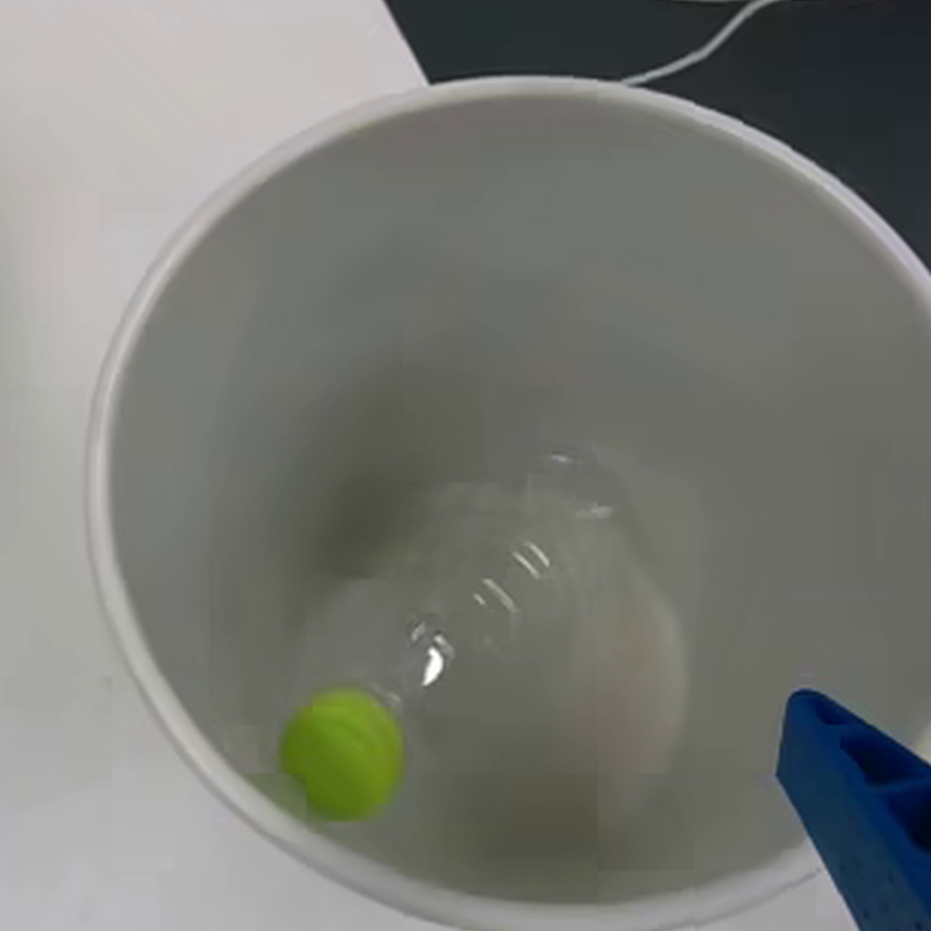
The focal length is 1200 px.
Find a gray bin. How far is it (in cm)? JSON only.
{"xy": [207, 329], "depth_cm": 31.7}
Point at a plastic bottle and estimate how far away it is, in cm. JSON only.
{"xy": [474, 635], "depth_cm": 48.3}
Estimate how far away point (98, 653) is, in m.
0.489
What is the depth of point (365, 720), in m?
0.298
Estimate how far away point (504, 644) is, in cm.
48.1
